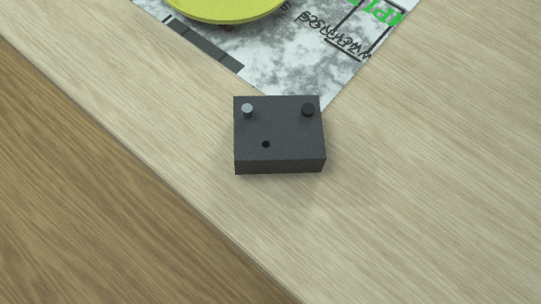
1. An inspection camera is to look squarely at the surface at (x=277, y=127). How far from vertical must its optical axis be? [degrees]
0°.
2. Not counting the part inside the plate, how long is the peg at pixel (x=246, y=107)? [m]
0.011 m.
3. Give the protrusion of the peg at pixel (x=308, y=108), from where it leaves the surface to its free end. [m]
0.006 m.
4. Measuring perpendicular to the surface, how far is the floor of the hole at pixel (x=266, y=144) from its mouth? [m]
0.011 m.
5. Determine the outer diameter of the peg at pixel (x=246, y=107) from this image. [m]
0.010 m.
